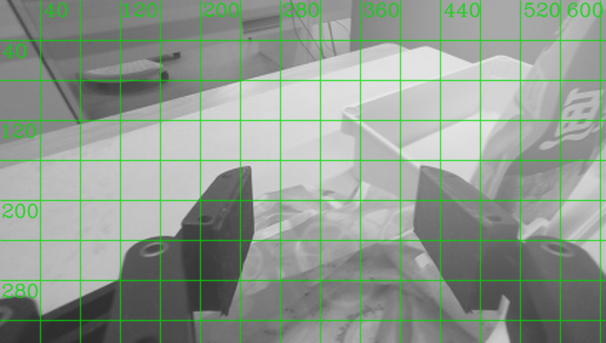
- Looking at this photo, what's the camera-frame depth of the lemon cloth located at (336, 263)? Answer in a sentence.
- In camera coordinates, the lemon cloth located at (336, 263) has a depth of 20.4 cm.
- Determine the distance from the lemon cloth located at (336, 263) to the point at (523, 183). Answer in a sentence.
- From the lemon cloth located at (336, 263) to the point at (523, 183) it is 14.3 cm.
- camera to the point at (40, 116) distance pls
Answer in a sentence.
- The range from the camera to the point at (40, 116) is 119.0 cm.
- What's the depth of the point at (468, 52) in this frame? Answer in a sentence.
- Looking through the camera, the point at (468, 52) is about 126.8 cm away.
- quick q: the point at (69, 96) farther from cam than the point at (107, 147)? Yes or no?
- yes
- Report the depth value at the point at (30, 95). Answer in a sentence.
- The range from the camera to the point at (30, 95) is 113.6 cm.
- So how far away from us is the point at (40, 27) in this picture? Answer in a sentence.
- The camera sees the point at (40, 27) at a depth of 107.7 cm.
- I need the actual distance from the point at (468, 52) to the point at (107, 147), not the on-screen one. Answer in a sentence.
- Measured point to point, the point at (468, 52) and the point at (107, 147) are 135.6 cm apart.
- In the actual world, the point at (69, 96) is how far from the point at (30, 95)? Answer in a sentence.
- The estimated distance from the point at (30, 95) to the point at (69, 96) is 11.5 cm.
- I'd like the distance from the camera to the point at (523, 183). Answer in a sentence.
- The distance from the camera to the point at (523, 183) is 21.6 cm.
